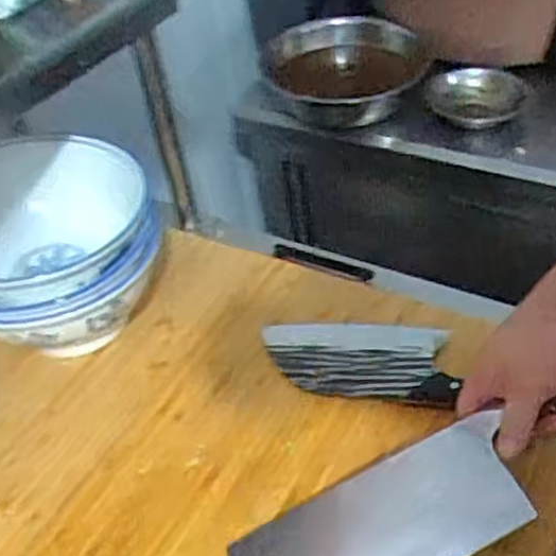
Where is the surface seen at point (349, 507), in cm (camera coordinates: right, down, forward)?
(5.5, 17.8, 54.1)

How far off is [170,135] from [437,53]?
0.593 m

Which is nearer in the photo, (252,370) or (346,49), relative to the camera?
(252,370)

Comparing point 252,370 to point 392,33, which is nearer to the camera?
point 252,370

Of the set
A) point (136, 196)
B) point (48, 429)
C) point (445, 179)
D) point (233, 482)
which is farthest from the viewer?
point (445, 179)

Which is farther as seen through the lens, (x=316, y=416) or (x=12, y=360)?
(x=12, y=360)

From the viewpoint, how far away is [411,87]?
1136mm

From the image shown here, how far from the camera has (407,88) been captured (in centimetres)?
114.0

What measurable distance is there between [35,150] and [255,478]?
374mm

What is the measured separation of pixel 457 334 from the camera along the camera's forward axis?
2.215 ft

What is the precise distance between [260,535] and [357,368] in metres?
0.191

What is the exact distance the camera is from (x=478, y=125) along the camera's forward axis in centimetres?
113.1

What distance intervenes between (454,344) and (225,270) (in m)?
0.270

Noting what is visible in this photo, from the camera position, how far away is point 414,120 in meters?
1.112

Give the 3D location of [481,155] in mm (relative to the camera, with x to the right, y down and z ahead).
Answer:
(309, -186, 1086)

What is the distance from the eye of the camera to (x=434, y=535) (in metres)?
0.512

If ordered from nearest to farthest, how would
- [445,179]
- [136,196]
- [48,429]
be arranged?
1. [48,429]
2. [136,196]
3. [445,179]

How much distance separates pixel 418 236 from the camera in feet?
4.414

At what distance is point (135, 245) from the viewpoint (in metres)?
0.659

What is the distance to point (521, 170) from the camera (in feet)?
3.524

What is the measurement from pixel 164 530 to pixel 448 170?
0.757 m

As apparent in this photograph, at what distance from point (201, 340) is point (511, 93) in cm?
70.4

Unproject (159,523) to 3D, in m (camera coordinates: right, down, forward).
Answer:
(-0.097, 0.201, 0.583)
